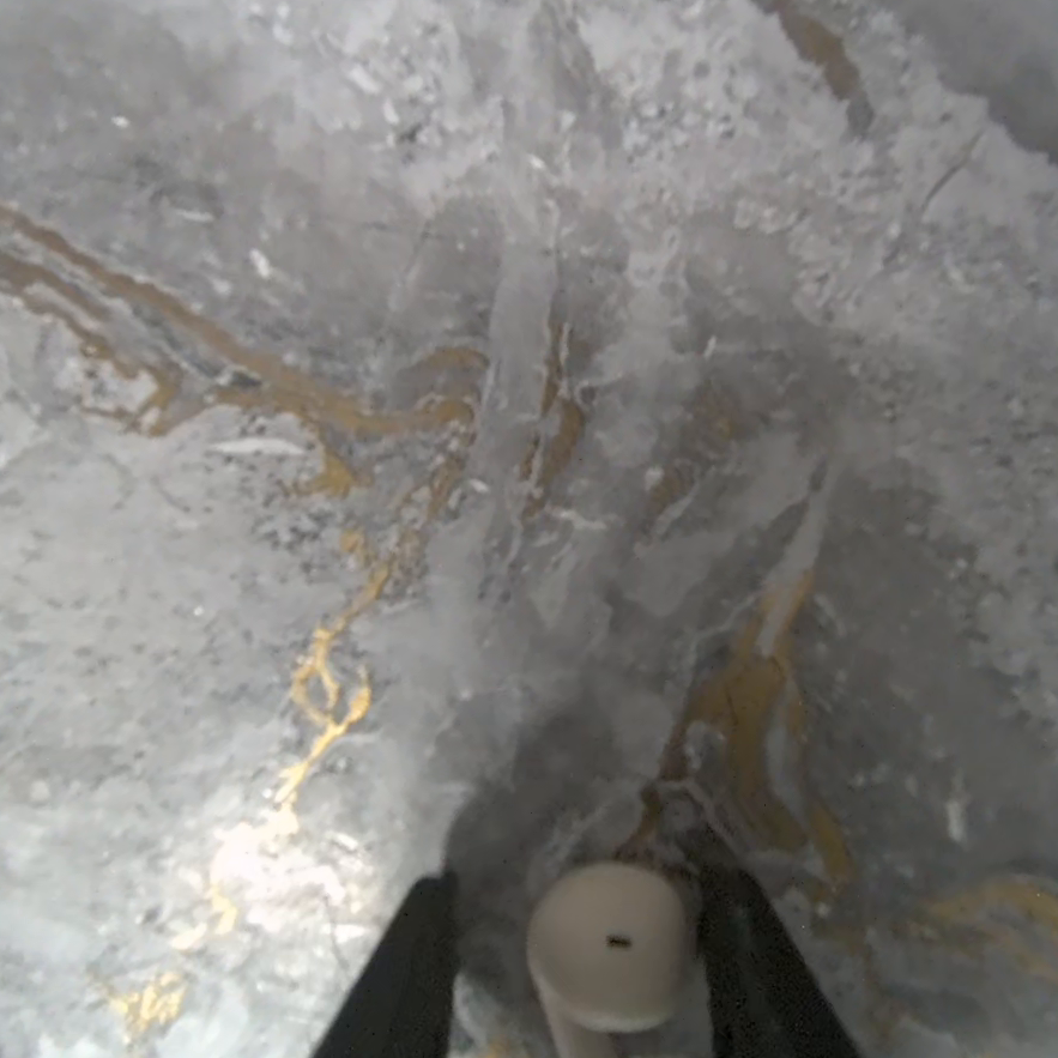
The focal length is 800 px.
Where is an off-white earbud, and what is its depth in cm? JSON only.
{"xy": [610, 942], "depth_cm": 9.1}
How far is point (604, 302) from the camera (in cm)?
9.3
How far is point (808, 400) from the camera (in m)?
0.093
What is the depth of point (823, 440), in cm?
9.3
